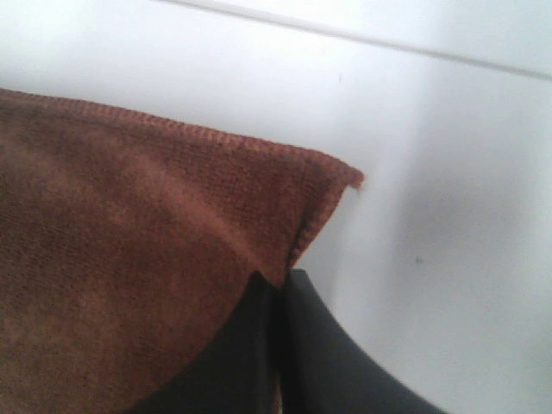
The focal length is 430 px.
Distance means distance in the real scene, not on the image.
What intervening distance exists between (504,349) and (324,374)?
0.468 ft

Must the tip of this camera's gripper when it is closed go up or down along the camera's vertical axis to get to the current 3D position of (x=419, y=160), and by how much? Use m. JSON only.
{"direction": "up", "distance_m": 0.045}

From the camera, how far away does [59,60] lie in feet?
0.641

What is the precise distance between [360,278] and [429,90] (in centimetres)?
8.7

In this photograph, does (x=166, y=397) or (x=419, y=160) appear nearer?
(x=166, y=397)

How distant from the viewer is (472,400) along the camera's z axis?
6.95 inches

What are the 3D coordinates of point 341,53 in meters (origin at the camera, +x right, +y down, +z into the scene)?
(0.030, -0.063, 0.195)

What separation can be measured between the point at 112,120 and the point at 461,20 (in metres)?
0.159

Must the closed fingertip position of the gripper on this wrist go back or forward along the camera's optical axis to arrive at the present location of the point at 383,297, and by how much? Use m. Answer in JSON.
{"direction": "forward", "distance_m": 0.062}

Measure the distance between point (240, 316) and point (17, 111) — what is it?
6.13 inches

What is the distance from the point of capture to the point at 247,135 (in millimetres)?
183

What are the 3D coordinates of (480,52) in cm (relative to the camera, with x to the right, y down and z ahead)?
(9.0, -6.2, 19.2)

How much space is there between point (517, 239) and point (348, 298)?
0.075 m

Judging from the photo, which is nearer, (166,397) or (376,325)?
(166,397)

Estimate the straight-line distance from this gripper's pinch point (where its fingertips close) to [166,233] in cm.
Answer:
7.6

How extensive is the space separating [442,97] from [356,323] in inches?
4.12

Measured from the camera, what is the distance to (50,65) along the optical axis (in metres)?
0.195

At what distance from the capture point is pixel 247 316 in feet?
0.298

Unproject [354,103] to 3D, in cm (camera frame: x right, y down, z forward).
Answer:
(3.5, -4.0, 19.2)

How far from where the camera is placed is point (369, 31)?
196 mm

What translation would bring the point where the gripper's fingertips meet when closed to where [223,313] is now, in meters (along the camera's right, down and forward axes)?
(-0.021, 0.017, 0.051)

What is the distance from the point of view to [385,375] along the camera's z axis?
7.0 centimetres

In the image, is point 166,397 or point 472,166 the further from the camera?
point 472,166

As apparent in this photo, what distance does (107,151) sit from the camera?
183 millimetres

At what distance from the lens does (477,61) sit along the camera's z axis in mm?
191
